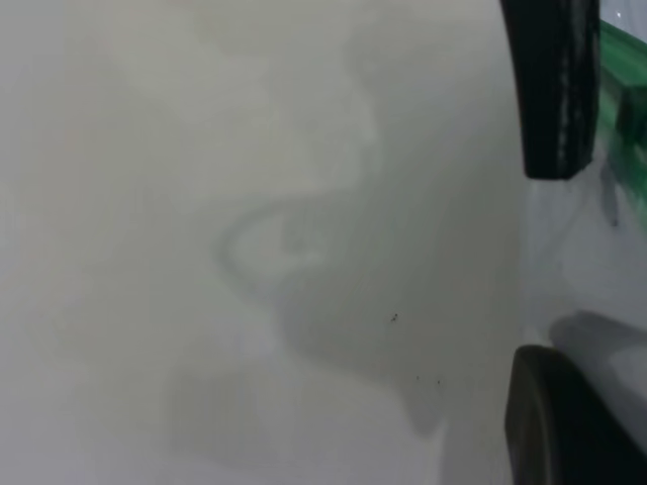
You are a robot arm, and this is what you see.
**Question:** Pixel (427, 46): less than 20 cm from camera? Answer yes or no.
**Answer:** No.

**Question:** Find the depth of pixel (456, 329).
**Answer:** 24.9 cm.

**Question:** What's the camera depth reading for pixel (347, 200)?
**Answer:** 28.9 cm.

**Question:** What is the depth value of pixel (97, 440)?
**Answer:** 24.0 cm.

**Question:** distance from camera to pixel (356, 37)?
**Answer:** 34.7 cm.

